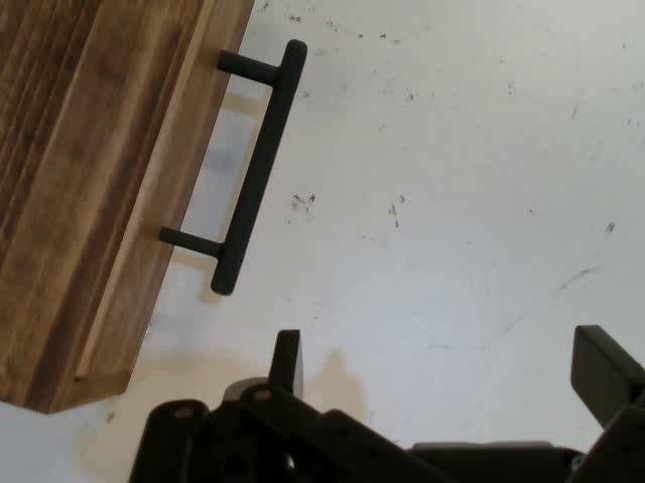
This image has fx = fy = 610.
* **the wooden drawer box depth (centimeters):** 33.1
